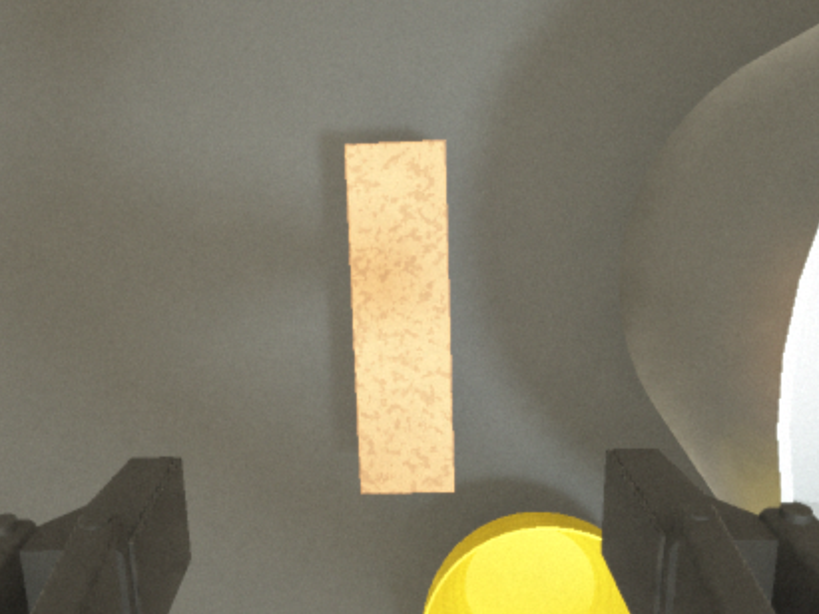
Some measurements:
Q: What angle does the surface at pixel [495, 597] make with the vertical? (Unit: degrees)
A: 90
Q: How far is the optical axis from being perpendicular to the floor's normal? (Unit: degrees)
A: 80
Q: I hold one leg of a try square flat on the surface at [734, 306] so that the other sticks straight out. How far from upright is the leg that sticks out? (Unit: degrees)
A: 85
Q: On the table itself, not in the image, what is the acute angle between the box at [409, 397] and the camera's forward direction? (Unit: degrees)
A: 3
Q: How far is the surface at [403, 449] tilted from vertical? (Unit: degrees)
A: 90
